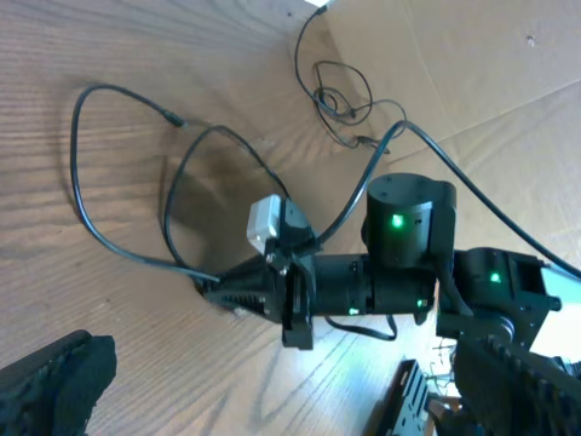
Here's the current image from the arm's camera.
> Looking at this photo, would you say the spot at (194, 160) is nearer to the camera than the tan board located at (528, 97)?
yes
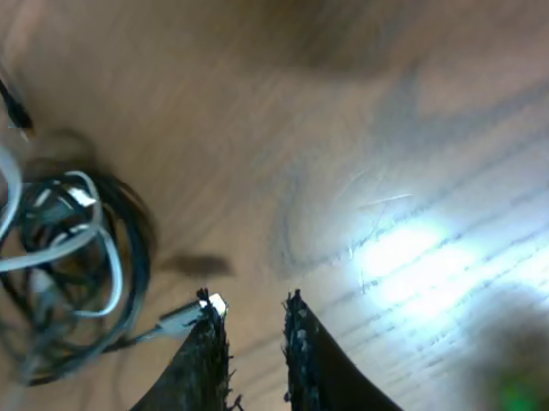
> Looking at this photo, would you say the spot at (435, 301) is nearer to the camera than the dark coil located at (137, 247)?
yes
